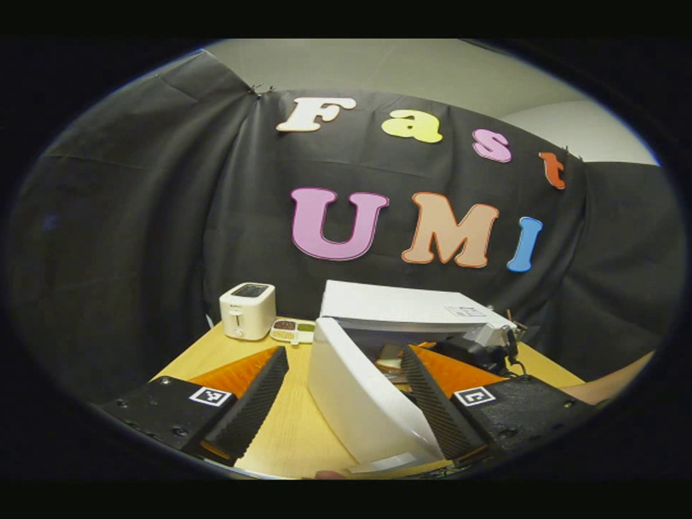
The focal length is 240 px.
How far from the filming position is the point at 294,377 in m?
0.470

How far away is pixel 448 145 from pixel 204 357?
1.084 m

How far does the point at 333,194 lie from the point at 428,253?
381mm

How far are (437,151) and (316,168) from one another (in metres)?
0.430

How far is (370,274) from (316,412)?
50.8 centimetres

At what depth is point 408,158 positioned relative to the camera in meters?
0.684

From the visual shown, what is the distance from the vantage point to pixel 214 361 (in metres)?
0.474

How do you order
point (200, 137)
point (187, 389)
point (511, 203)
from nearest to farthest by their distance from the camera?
point (187, 389) < point (200, 137) < point (511, 203)

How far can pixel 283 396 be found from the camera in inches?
15.82

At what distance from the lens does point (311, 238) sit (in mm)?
724

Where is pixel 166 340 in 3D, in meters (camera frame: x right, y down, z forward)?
(-0.615, 0.309, 0.559)

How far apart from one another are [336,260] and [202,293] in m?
0.523

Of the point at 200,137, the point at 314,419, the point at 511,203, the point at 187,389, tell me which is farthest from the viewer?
the point at 511,203

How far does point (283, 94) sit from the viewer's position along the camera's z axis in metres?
0.610

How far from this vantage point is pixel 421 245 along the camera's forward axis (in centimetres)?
73.2

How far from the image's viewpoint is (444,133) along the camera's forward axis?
2.174 ft

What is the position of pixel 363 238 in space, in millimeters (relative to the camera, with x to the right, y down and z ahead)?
(57, -78, 732)

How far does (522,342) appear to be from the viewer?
0.662m

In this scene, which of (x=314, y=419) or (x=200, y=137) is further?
(x=200, y=137)

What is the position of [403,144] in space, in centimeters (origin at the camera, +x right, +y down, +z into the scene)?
(19.3, -44.3, 67.3)

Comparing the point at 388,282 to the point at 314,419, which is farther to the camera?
the point at 388,282

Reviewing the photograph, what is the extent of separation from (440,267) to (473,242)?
17.0cm

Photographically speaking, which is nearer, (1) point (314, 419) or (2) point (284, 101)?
(1) point (314, 419)
